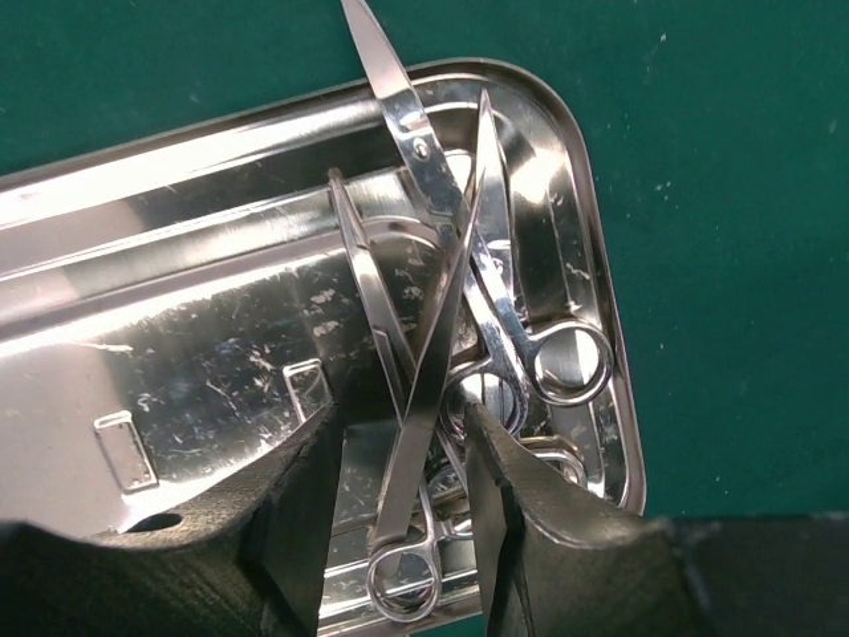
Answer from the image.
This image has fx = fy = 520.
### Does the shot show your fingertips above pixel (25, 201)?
No.

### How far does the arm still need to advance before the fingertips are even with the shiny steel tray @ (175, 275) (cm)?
The shiny steel tray: 2.8 centimeters.

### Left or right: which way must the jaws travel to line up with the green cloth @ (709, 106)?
The green cloth? right.

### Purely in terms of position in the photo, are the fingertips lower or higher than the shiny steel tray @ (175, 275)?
In the photo, the fingertips appear lower than the shiny steel tray @ (175, 275).

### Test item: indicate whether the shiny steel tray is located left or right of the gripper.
Going by the photo, left.

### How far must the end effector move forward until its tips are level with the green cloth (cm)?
6.4 centimeters.

